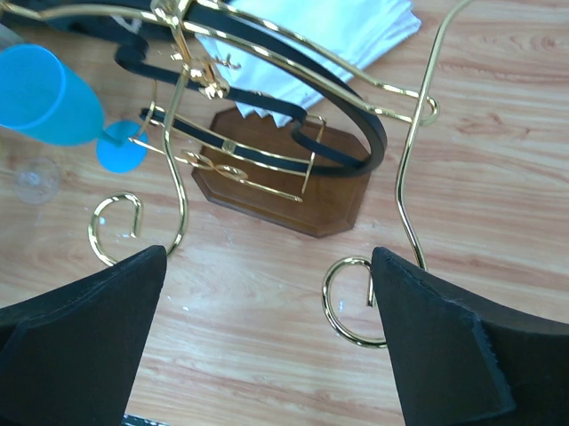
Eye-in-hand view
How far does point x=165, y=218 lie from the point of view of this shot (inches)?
about 17.8 in
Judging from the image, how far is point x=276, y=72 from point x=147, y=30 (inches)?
about 6.9 in
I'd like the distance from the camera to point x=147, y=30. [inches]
about 17.4 in
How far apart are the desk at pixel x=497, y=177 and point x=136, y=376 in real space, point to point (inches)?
about 19.9 in
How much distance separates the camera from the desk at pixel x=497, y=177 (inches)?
about 16.4 in
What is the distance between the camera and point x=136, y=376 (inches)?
about 16.6 in
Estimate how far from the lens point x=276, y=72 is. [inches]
about 17.6 in
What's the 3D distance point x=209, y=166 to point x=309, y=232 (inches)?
about 6.1 in
